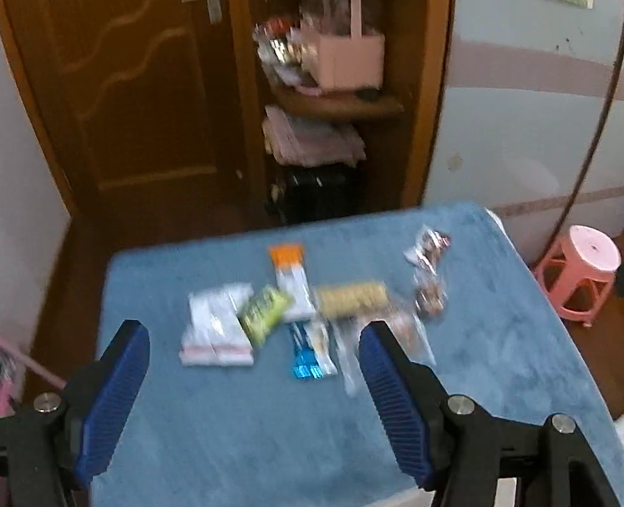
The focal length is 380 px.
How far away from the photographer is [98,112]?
123.7cm

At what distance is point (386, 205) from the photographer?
1126 millimetres

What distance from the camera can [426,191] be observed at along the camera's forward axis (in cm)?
104.2

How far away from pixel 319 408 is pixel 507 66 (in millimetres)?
887

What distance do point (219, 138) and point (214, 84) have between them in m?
0.241

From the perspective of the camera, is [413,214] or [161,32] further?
[161,32]

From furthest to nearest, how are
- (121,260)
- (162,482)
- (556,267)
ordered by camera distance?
(556,267) > (121,260) > (162,482)

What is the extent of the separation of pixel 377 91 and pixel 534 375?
768 millimetres

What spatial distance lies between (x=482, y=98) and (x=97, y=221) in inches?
65.53

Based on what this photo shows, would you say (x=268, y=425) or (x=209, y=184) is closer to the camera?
(x=268, y=425)

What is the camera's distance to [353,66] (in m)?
0.882

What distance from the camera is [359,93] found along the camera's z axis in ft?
3.027

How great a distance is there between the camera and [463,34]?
71.0 centimetres

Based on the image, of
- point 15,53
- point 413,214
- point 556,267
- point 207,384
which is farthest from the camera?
point 556,267

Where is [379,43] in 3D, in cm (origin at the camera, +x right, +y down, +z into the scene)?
(18.7, -51.8, 84.6)

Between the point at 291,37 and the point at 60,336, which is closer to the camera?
the point at 291,37

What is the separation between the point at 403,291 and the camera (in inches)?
21.45

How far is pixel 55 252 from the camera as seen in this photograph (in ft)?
4.423

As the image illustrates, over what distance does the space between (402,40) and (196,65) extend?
2.629 feet

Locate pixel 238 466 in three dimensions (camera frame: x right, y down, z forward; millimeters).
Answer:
(-72, 238, 370)

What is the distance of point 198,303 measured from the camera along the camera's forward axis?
45.7 centimetres

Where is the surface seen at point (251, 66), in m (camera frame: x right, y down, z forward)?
(-0.203, -0.680, 1.259)

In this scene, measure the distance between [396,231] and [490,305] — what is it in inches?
7.92
